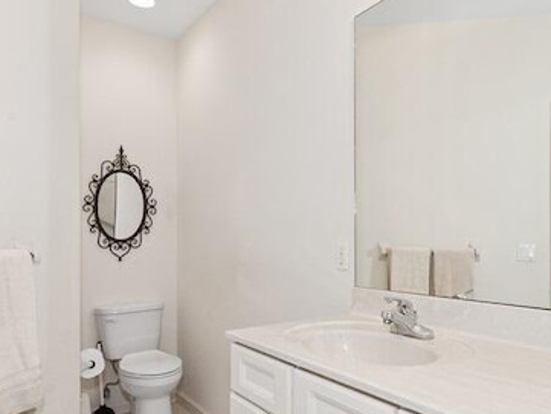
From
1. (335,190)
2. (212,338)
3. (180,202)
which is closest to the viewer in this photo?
(335,190)

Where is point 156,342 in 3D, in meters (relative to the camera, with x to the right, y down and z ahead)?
(-0.79, 0.92, 2.92)

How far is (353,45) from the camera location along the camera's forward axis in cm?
173

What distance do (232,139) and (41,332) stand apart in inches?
53.5

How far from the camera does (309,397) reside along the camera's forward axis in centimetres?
102

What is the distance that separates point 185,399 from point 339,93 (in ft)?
7.58

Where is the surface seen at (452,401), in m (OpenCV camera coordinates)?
(0.32, 0.35, 0.75)

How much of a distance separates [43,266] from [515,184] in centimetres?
181

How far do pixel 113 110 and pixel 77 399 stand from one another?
1829mm

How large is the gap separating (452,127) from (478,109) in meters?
0.09

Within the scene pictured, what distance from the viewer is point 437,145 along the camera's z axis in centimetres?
145

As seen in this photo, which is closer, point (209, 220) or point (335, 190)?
point (335, 190)

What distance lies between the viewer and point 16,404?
154 cm

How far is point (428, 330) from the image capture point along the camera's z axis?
1267 mm

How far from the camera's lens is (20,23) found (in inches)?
72.5

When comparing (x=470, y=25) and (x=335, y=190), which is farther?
(x=335, y=190)

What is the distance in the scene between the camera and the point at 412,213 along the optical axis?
59.9 inches

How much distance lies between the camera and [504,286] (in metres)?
1.22

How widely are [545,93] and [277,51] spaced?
1293 mm

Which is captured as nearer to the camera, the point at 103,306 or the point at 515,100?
the point at 515,100

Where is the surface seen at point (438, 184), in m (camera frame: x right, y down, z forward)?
(0.55, -0.07, 1.44)

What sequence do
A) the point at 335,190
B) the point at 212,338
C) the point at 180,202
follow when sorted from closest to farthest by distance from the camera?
the point at 335,190 < the point at 212,338 < the point at 180,202

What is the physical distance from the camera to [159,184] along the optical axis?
10.5 ft
